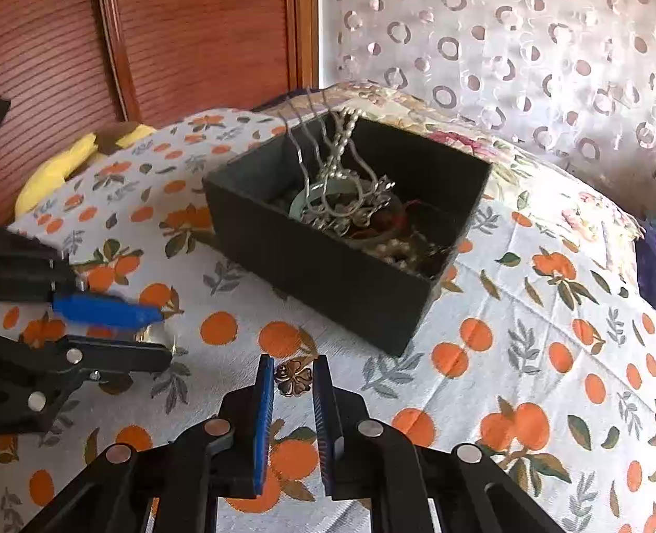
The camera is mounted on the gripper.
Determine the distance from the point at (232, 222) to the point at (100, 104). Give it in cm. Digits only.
81.2

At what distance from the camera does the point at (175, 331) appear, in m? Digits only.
0.157

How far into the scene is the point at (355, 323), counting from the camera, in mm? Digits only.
154

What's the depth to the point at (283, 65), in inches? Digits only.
42.6

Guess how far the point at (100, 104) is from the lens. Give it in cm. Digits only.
60.9

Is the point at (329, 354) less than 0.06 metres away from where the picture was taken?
no

